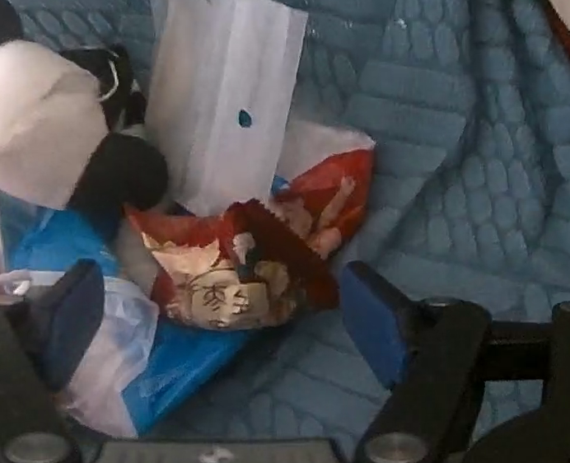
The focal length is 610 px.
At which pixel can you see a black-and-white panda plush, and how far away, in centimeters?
(37,121), 17.9 centimeters

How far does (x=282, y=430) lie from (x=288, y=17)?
125 millimetres

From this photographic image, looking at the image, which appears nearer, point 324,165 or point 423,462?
point 423,462

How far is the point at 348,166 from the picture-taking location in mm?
201

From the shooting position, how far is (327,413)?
0.594 feet

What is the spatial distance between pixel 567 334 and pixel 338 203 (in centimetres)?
12.1

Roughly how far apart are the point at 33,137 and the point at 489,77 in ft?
0.493

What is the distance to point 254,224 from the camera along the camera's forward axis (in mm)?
173

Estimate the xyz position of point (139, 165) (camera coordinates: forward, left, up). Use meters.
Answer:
(0.196, 0.048, 0.022)

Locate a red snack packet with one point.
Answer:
(235, 277)

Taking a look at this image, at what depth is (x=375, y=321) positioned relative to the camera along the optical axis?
0.105 metres

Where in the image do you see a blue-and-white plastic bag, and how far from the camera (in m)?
(142, 359), 0.186 m

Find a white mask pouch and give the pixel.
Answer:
[226, 78]

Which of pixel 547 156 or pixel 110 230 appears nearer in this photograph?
pixel 547 156

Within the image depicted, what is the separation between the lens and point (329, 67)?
0.698 feet

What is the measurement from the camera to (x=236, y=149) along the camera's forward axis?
0.594 ft

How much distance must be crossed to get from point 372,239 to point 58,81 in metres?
0.115

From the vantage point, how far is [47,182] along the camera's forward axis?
188 mm

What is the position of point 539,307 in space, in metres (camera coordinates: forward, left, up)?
(0.163, -0.073, -0.024)

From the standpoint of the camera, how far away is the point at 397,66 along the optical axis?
19.4cm
